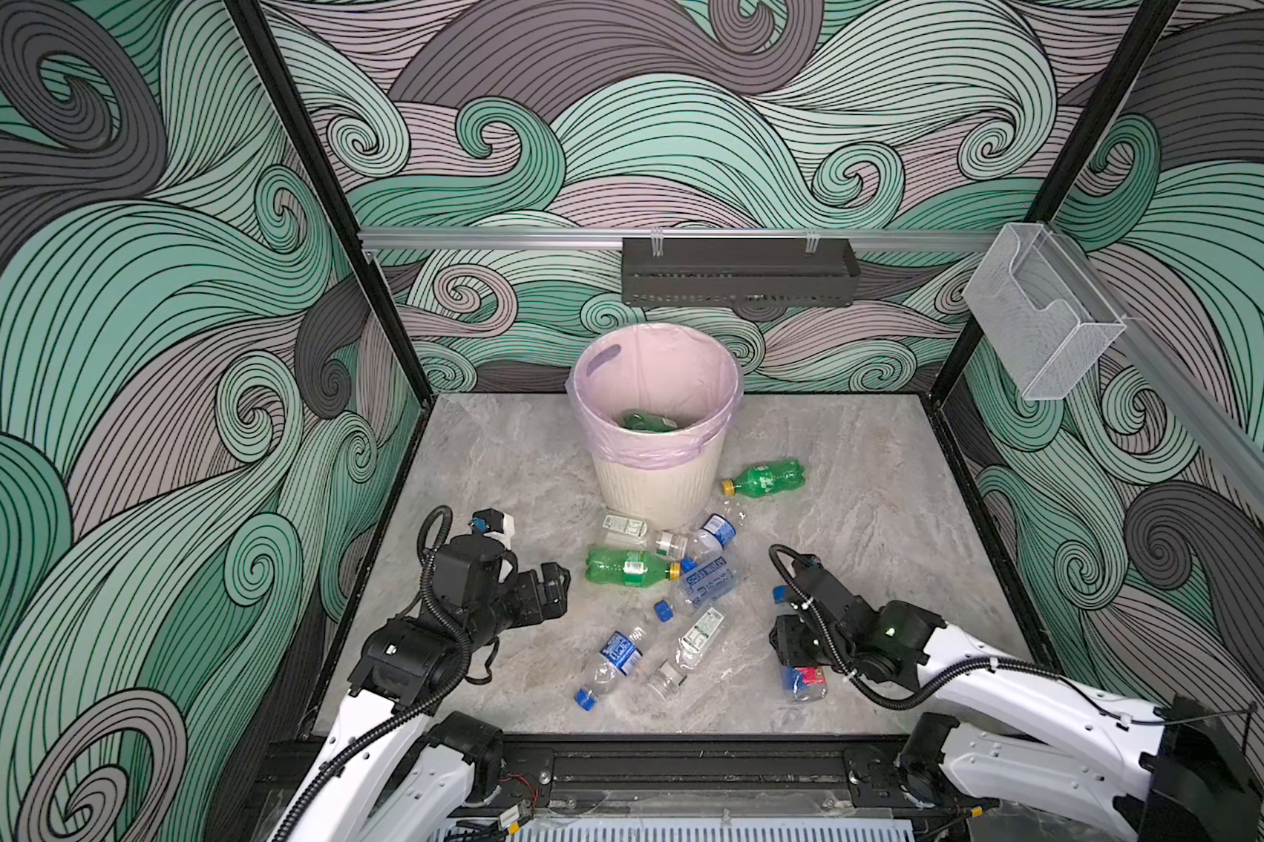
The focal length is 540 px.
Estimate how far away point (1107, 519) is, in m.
0.819
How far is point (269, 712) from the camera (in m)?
0.776
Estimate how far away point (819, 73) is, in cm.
79.0
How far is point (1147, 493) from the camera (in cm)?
75.3
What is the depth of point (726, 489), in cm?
102.9
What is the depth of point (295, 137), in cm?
82.1
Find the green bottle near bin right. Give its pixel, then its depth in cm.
(785, 475), 103.3 cm
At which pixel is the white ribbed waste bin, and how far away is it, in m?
(672, 495), 0.915 m
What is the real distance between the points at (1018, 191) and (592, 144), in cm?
72.3
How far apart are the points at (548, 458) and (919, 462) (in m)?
0.771
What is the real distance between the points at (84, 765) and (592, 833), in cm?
55.0
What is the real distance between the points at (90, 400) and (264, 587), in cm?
35.1
